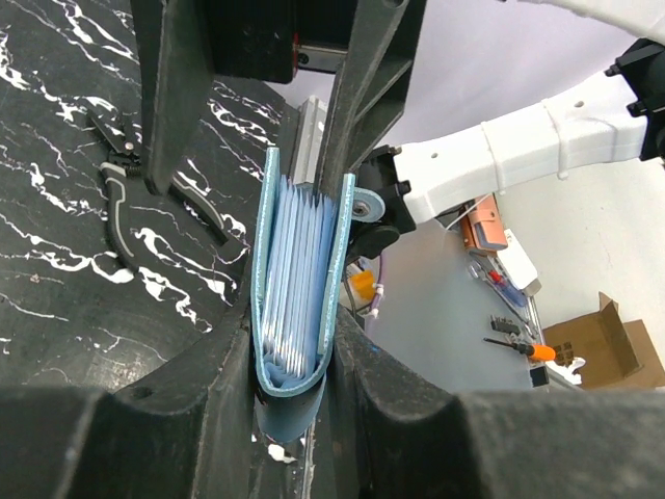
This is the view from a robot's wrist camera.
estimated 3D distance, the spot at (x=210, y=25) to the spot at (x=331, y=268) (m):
0.138
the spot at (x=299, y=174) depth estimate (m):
0.600
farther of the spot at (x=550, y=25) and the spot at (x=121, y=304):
spot at (x=550, y=25)
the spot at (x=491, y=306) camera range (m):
0.785
